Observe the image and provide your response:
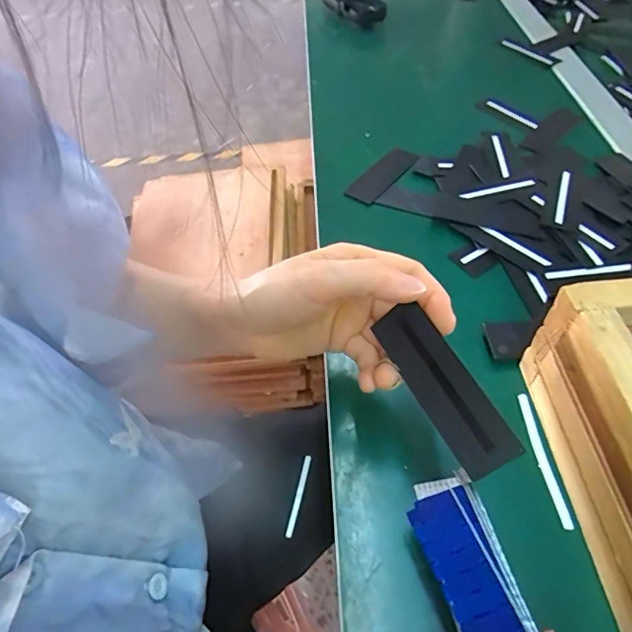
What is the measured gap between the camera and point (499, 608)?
8.24 inches

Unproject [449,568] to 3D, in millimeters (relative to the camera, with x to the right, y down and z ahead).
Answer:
(63, 119, 223)

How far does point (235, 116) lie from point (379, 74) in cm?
158.5

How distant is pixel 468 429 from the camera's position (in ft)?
0.748

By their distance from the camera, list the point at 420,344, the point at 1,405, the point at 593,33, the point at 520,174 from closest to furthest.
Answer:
the point at 1,405 < the point at 420,344 < the point at 520,174 < the point at 593,33

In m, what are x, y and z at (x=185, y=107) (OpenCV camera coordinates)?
(-0.575, -0.914, 2.082)

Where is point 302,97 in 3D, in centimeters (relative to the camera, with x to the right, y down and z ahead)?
(-7.0, -114.0, 247.6)

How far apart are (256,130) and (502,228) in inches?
83.04

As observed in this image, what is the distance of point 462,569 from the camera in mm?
222

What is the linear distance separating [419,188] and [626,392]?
28.2 centimetres

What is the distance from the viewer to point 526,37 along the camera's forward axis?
68.1 cm

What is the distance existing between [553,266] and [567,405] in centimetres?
14.7

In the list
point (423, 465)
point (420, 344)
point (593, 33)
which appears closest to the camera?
point (420, 344)

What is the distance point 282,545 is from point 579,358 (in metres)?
0.343

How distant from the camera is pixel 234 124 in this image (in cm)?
232.2

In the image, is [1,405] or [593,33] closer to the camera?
[1,405]

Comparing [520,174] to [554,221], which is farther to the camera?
[520,174]

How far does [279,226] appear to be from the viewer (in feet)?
3.320

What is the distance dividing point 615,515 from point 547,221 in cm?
25.4

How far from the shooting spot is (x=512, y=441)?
0.217 meters

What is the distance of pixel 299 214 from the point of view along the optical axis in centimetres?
118.4

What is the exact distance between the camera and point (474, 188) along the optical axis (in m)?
0.437

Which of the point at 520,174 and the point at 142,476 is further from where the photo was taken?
the point at 520,174
